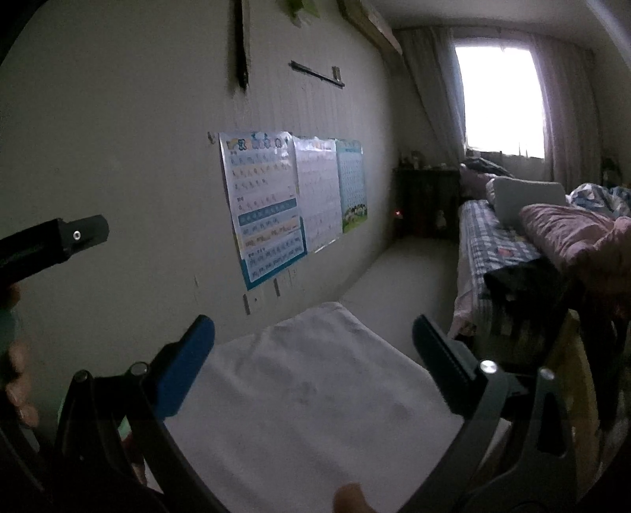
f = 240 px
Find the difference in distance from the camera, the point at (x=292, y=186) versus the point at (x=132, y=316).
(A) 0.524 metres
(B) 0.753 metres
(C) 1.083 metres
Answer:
(A) 0.524 metres
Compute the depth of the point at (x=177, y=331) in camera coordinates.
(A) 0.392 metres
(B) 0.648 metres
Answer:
(B) 0.648 metres
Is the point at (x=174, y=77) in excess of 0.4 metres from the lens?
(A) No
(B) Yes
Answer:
(B) Yes
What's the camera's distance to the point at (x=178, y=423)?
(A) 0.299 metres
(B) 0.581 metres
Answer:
(A) 0.299 metres
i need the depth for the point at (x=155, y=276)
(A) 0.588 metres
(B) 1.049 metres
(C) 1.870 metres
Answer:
(A) 0.588 metres
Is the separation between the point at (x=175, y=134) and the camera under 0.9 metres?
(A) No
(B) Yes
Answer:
(B) Yes
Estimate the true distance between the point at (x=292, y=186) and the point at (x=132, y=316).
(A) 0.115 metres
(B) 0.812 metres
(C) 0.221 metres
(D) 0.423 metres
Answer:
(B) 0.812 metres
